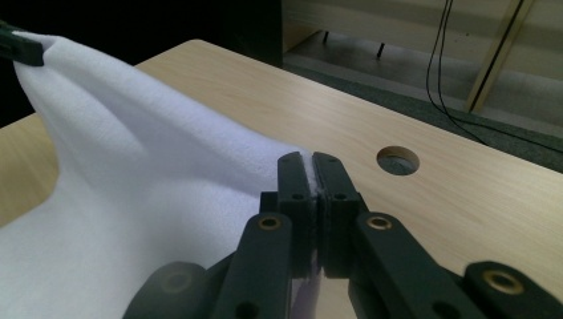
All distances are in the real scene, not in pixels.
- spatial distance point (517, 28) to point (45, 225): 148.1 cm.
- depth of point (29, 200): 36.1 cm.
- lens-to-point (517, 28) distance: 107.0 cm.
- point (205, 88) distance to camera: 50.3 cm.
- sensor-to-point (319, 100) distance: 44.7 cm.
